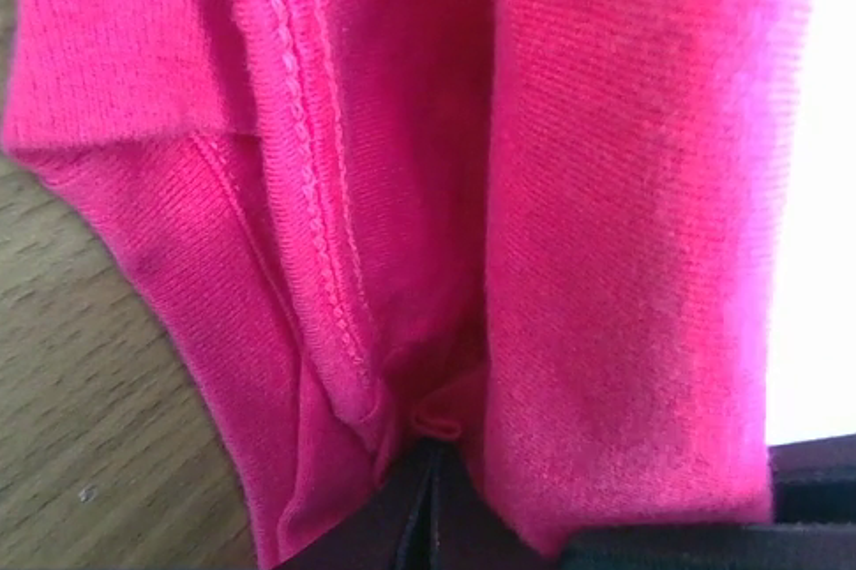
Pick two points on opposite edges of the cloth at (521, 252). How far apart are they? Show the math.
Actual size ≈ 7.3 cm
Opposite edges: (112, 252), (770, 252)
Apparent size = 770 - 112 = 658 px
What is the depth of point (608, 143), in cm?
6.7
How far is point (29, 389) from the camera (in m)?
0.078
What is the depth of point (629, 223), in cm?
6.8
